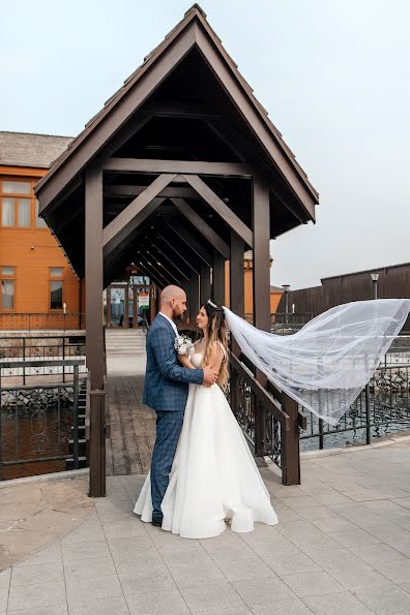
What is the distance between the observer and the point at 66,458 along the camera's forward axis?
650 cm

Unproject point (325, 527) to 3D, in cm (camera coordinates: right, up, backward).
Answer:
(96, -176, -447)

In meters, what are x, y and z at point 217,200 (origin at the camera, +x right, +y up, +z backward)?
(0.16, 1.34, -6.97)

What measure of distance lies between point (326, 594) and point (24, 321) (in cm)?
2345

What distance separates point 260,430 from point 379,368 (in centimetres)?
301

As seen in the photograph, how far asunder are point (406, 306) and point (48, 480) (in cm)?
403

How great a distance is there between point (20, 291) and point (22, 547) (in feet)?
74.0

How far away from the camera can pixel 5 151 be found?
25.6 metres

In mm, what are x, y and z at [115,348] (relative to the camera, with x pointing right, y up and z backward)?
(-3930, -1816, -24561)

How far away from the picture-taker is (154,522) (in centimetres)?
453

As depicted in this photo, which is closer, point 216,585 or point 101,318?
point 216,585

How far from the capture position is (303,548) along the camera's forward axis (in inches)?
159

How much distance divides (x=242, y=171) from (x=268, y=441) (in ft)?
10.9

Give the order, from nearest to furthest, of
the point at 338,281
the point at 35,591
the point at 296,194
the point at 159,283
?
the point at 35,591
the point at 296,194
the point at 159,283
the point at 338,281

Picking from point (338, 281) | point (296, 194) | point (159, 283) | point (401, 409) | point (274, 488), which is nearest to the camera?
point (274, 488)

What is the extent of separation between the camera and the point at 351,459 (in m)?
6.78

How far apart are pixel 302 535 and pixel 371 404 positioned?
23.3 ft

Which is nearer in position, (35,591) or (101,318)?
(35,591)

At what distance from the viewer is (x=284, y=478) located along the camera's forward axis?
5.68m

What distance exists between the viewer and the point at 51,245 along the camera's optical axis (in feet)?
85.0

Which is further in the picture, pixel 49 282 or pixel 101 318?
pixel 49 282

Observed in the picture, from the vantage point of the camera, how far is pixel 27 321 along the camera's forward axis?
25.0 m

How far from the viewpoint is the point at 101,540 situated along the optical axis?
4.22m
